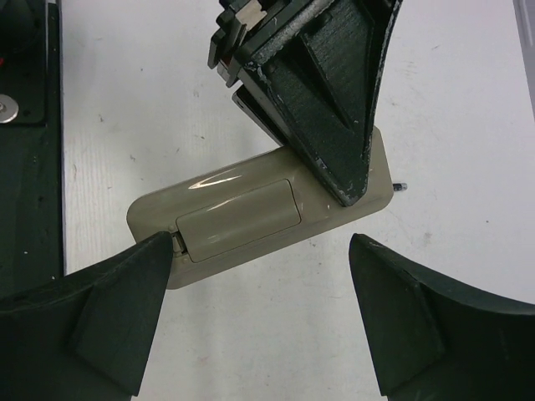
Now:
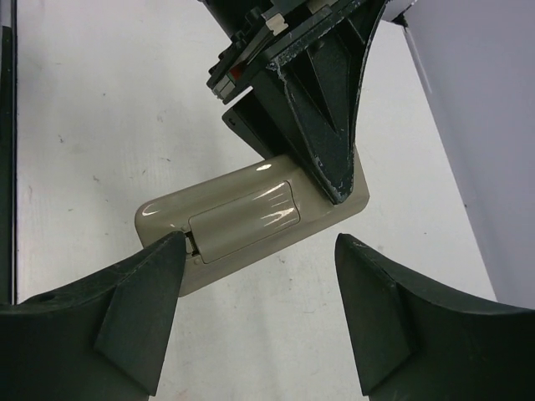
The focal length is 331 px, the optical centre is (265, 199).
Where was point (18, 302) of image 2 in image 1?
[67, 269]
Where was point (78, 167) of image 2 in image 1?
[117, 146]
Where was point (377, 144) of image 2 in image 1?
[443, 115]
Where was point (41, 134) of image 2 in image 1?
[83, 113]
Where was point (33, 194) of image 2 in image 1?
[77, 172]
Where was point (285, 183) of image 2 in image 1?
moved
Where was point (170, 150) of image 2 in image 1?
[204, 127]
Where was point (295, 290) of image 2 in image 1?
[323, 274]
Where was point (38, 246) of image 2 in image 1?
[82, 220]
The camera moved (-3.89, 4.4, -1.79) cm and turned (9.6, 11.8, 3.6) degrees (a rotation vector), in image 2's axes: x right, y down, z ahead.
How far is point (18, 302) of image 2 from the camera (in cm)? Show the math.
Same point in image 1: (67, 269)
Lens distortion: small
Without the rotation = (67, 269) rotated by (-9.6, -11.8, -3.6) degrees = (-49, 366)
Shift in x = -49 − 18 = -67 px
Pixels from centre = -49 − 265 = -314 px
Depth = (focal length × move right − pixels from centre × move ahead) / shift = (331 × (-3.89) − (-314) × (-1.79)) / (-67) = (-1287.59 − 562.06) / (-67) = -1849.65 / (-67) = 27.6 cm
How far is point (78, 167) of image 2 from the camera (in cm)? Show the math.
Same point in image 1: (117, 146)
Lens distortion: small
Without the rotation = (117, 146) rotated by (-9.6, -11.8, -3.6) degrees = (26, 212)
Shift in x = 26 − 78 = -52 px
Pixels from centre = 26 − 265 = -239 px
Depth = (focal length × move right − pixels from centre × move ahead) / shift = (331 × (-3.89) − (-239) × (-1.79)) / (-52) = (-1287.59 − 427.81) / (-52) = -1715.4 / (-52) = 33.0 cm
